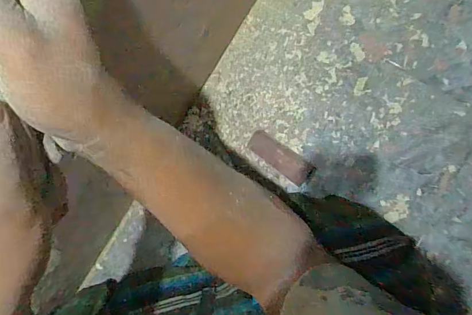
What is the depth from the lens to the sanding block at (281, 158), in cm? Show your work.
Edges: (251, 136), (309, 178)
Real size across the line of sight ≈ 10.8 cm
Size in pixels = √((309 - 251)² + (178 - 136)²) = 72 px
Focal length ≈ 370 px
Depth = focal length × real size / size in pixels = 370 × 10.8 / 72 = 55.5 cm
